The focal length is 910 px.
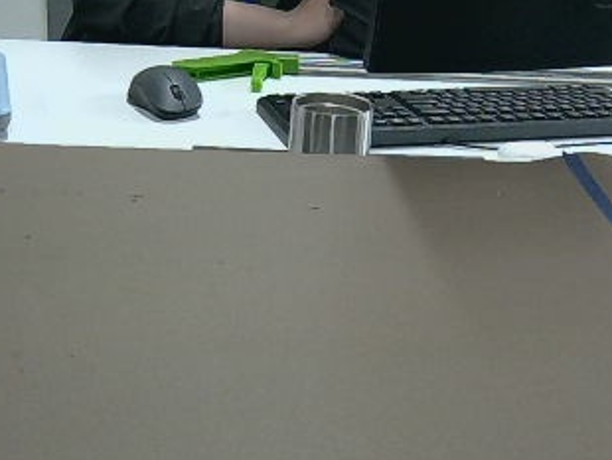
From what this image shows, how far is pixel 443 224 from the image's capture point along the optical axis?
1.680 feet

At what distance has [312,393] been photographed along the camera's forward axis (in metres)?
0.355

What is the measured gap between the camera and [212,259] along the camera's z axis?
0.453 meters

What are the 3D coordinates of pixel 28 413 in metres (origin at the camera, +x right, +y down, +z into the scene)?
(-0.102, 0.067, 0.332)

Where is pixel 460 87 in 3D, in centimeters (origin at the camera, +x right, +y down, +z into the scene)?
(18.1, -16.6, 107.5)

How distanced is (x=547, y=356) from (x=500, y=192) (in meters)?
0.186

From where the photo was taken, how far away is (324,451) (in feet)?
1.060

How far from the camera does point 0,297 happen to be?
0.407 meters

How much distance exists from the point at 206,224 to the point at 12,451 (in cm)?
20.3

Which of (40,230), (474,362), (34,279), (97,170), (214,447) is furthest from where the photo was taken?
(97,170)

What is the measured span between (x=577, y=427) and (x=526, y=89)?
0.788m

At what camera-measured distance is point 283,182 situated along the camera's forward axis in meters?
0.551

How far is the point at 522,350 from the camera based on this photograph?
0.394m

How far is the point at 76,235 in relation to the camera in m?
0.469

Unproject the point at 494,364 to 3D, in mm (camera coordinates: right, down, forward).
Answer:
(79, 57, 383)

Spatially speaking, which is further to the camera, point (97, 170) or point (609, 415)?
point (97, 170)

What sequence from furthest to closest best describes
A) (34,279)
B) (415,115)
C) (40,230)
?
1. (415,115)
2. (40,230)
3. (34,279)

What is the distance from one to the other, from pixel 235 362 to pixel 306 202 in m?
0.175

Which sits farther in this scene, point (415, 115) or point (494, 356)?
point (415, 115)

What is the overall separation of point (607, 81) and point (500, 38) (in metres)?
0.532

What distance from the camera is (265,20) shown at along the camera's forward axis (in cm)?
127.0

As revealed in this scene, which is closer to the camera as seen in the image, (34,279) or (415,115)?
(34,279)

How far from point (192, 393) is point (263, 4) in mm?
1056
